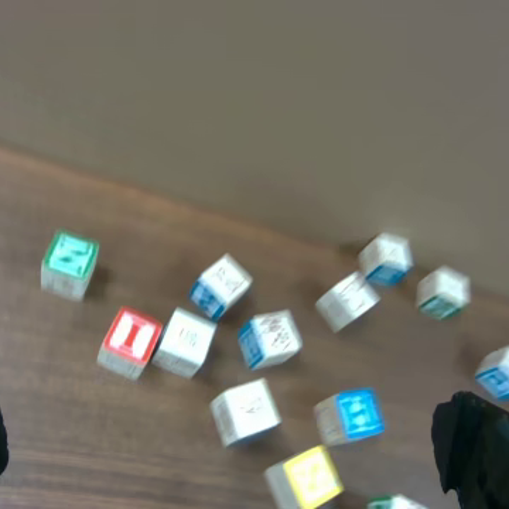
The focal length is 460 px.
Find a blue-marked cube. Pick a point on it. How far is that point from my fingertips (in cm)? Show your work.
Where the fingertips would meet: at (222, 418), depth ≈ 9.5 cm
Blue-marked cube: at (347, 412), depth ≈ 31.3 cm
Forward = object depth − fingertip depth = 31.3 − 9.5 = 21.8 cm
Right of the fingertips ≈ 8.3 cm
Down from the fingertips ≈ 7.3 cm
Straight-line distance = √(forward² + right² + down²) = √(21.8² + 8.3² + 7.3²) = 24.4 cm
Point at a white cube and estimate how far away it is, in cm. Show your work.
Position in the image: (243, 409)
Edge pixels: (215, 423), (273, 403)
Size in the image = √((273 − 215)² + (423 − 403)²) = 61 px
True size ≈ 4.1 cm
Distance from the camera = focal length × true size ÷ size in the image = 460 × 4.1 ÷ 61 = 30.9 cm
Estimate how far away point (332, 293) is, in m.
0.369
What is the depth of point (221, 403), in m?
0.298
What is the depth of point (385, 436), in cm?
34.6
